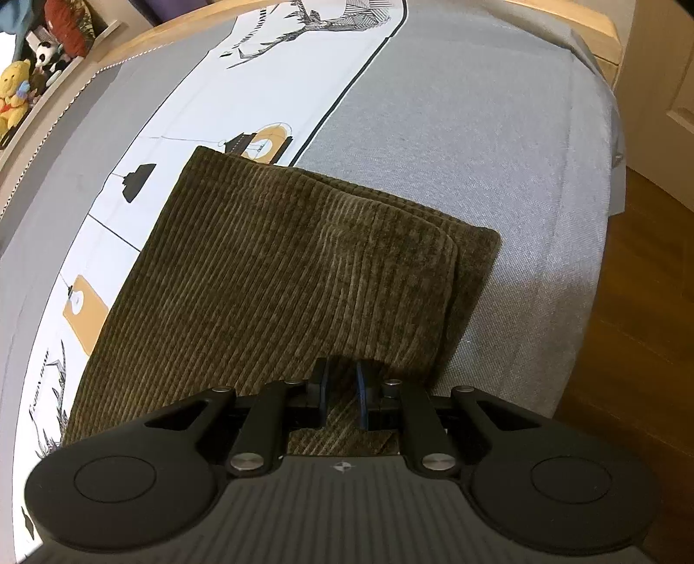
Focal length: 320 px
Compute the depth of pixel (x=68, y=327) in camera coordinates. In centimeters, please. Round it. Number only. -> 28
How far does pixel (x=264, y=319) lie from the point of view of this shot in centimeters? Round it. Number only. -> 19
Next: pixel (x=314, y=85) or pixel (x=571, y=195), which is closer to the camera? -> pixel (x=571, y=195)
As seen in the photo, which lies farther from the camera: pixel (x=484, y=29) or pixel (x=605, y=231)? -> pixel (x=484, y=29)
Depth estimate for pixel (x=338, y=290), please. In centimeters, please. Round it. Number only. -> 18
